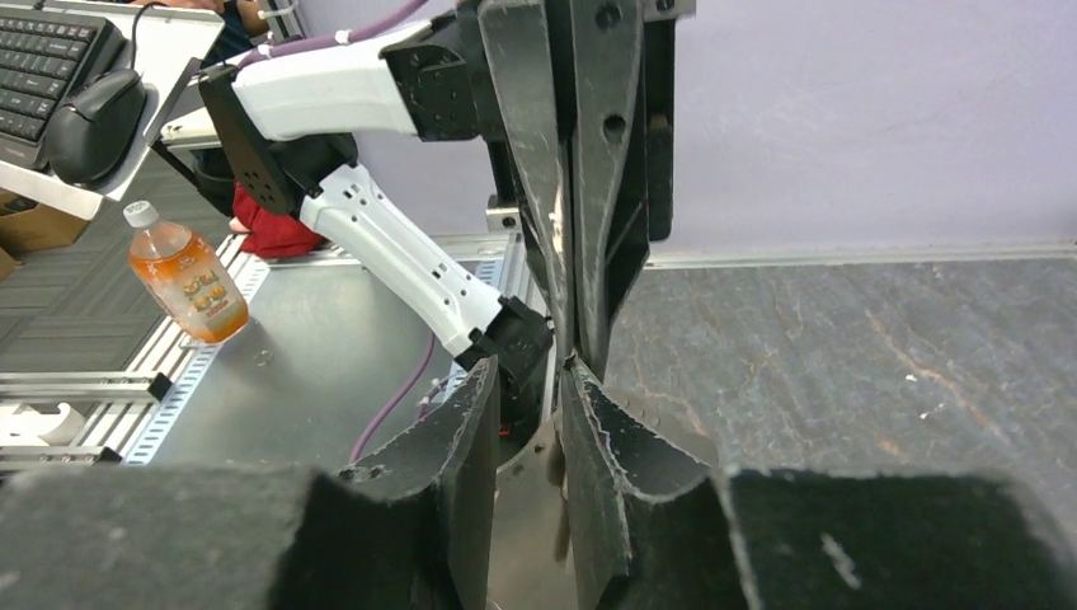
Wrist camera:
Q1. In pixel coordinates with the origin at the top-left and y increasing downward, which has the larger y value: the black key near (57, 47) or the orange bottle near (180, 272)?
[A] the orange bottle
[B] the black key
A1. A

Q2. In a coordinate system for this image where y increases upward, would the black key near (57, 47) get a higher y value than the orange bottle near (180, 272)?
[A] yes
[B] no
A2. A

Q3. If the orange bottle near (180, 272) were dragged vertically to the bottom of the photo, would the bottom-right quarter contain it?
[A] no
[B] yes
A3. A

